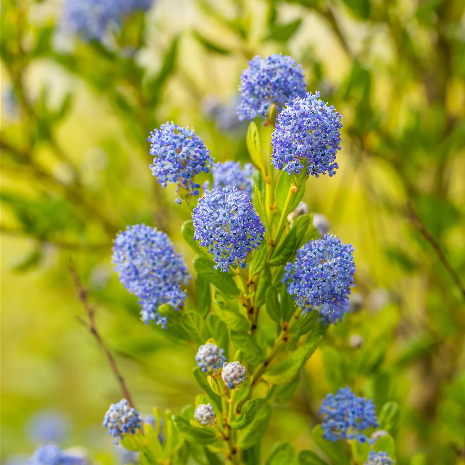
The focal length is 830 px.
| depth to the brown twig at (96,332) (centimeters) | 31.8 |
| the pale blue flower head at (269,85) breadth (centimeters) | 2.8 |
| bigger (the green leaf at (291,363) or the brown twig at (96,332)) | brown twig |
